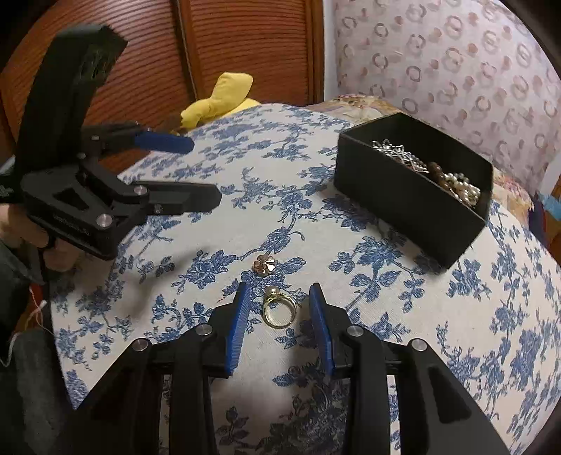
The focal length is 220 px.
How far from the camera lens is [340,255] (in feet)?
0.492

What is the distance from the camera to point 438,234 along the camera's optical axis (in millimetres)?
124

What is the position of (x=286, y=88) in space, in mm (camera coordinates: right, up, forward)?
(38, 784, 945)

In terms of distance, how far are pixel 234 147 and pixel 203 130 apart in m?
0.107

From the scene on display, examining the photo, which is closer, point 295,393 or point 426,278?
point 295,393

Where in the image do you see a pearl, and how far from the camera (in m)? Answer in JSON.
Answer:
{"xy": [279, 310], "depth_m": 0.129}

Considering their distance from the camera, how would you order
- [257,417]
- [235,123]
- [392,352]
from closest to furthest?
[392,352]
[257,417]
[235,123]

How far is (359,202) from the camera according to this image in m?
0.178

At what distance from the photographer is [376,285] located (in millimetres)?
133

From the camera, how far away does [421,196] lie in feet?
0.398

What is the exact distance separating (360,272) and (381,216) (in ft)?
0.186

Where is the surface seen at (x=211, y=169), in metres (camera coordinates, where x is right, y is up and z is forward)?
(-0.078, 0.078, 0.233)

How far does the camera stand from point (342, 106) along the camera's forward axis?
3.234 ft

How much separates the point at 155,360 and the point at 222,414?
0.065 meters

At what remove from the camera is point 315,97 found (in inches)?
44.67

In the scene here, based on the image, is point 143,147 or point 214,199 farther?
point 143,147

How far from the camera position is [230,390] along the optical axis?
0.322ft

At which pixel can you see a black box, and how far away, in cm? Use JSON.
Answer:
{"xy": [417, 196], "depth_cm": 12.4}

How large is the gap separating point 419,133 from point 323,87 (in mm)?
2154
